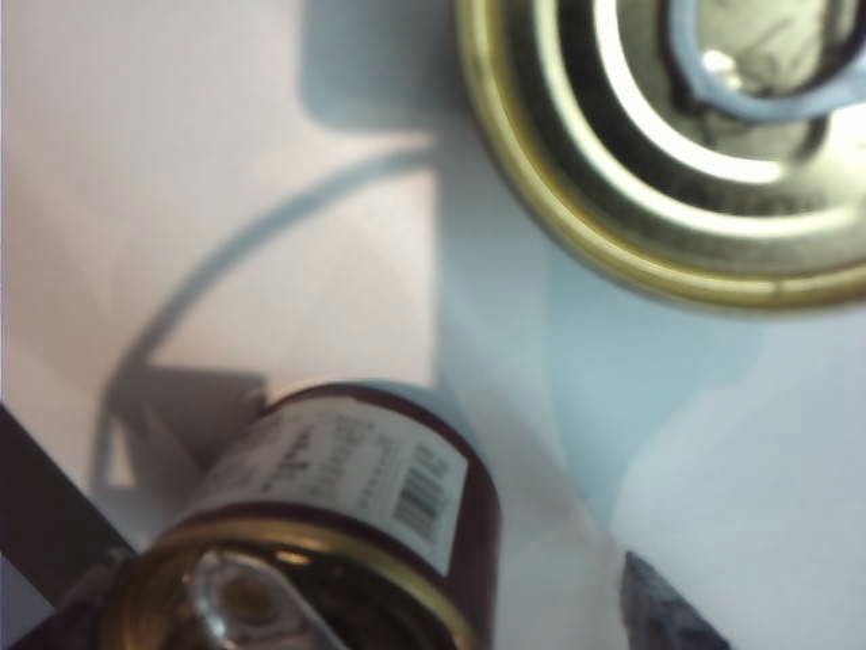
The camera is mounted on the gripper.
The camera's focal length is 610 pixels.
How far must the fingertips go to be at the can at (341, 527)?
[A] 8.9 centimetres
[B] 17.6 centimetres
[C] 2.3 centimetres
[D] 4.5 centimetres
[C]
